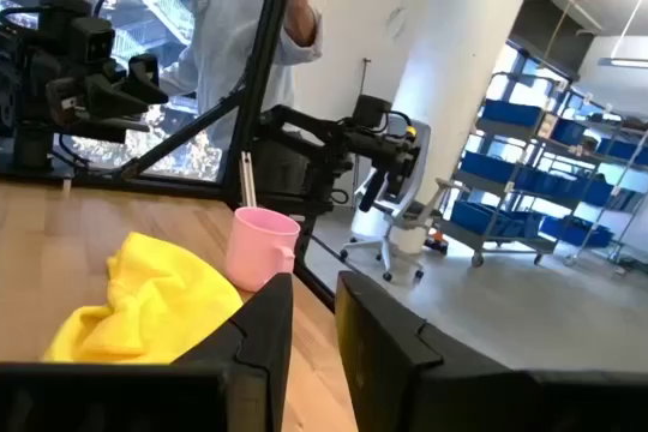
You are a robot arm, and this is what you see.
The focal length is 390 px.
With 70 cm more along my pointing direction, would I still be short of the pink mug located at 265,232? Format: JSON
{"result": false}

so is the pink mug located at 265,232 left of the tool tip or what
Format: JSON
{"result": true}

